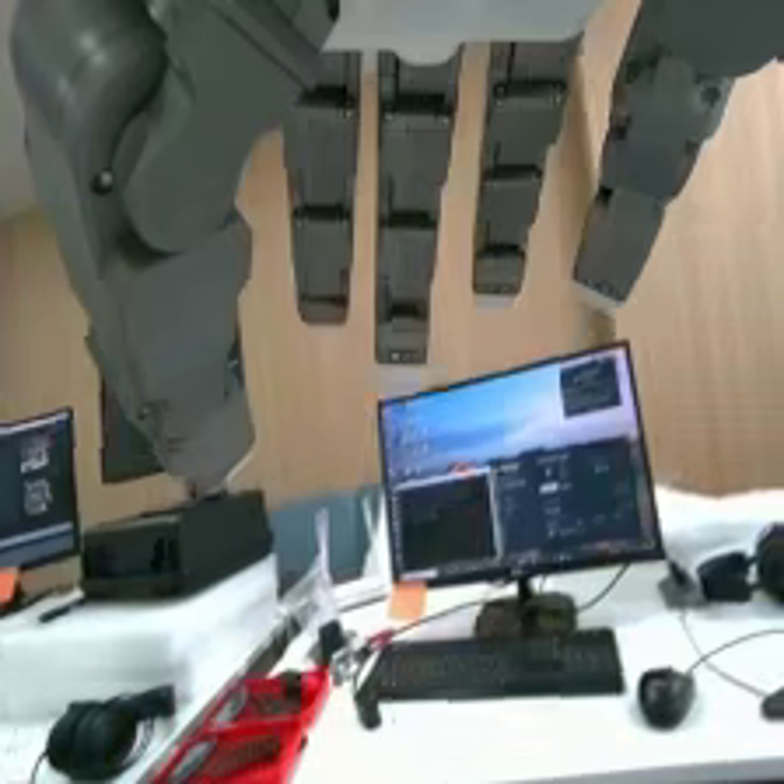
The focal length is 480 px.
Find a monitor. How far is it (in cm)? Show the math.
Position in the image: (537, 470)
Edge pixels: (387, 490), (647, 450)
Size in the image = √((647 − 387)² + (490 − 450)²) = 263 px
Real size ≈ 52.8 cm
Depth = focal length × real size ÷ size in the image = 480 × 52.8 ÷ 263 = 96.4 cm
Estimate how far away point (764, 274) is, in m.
2.22
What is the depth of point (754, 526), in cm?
92.7
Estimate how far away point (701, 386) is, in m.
2.25
